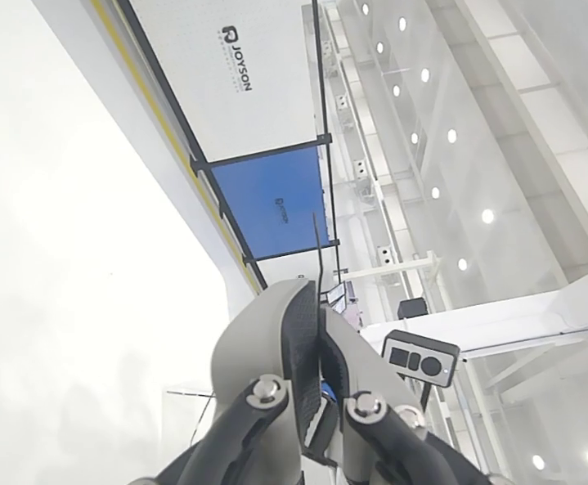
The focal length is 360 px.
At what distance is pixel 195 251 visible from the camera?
0.68 meters

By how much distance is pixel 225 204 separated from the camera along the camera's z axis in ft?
8.53

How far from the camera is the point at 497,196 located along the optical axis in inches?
160.89

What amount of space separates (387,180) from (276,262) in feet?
9.52

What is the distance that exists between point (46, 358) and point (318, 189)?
94.00 inches

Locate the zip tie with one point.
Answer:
(316, 246)

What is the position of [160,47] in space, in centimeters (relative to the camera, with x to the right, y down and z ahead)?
(-58.6, -84.7, 180.8)

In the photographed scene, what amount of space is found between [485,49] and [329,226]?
8.922 feet

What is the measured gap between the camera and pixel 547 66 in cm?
366.4

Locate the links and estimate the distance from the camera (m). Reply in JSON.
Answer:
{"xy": [218, 458], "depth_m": 0.071}

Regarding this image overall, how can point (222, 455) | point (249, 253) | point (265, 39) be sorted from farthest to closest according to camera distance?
point (249, 253) > point (265, 39) > point (222, 455)

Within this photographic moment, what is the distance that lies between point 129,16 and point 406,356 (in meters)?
1.90

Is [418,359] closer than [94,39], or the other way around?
[418,359]

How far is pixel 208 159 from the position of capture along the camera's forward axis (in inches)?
90.24

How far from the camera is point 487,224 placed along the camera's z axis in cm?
422.4

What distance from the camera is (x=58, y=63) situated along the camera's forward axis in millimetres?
388

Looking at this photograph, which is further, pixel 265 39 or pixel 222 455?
pixel 265 39

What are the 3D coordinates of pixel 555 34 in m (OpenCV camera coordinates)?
(2.496, -1.926, 3.628)

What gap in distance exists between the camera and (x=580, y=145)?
323.5 cm
